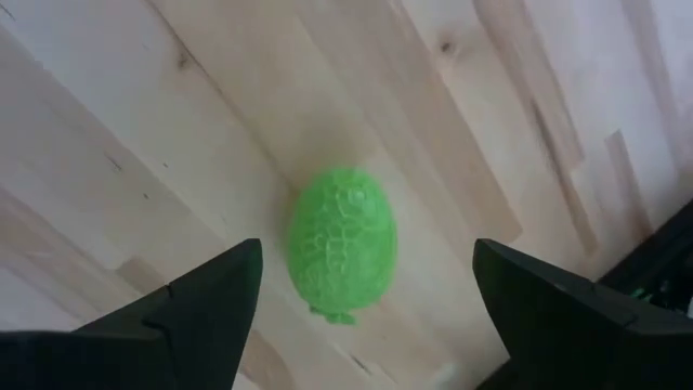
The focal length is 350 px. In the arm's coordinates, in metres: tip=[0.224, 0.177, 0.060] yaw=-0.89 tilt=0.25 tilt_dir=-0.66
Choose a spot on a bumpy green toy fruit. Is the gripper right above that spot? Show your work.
Bumpy green toy fruit: at (342, 229)
Where the gripper would land: (350, 215)
Gap right in the picture ≈ -0.003 m
Gap up in the picture ≈ -0.005 m
Picture right, in the arm's axes = (cos(yaw), sin(yaw)) = (cos(-0.89), sin(-0.89)) = (0.629, -0.777)
Picture up, in the arm's axes = (-sin(yaw), cos(yaw)) = (0.777, 0.629)
Move = gap right × picture right + gap up × picture up = -0.003 × (0.629, -0.777) + (-0.005) × (0.777, 0.629) = (-0.006, -0.001) m
New position = tip + move = (0.224, 0.177) + (-0.006, -0.001) = (0.218, 0.176) m
Distance to move = √((-0.006)² + (-0.001)²) = 0.006 m
Lined up (within 0.02 m)? 0.006 < 0.02, so yes
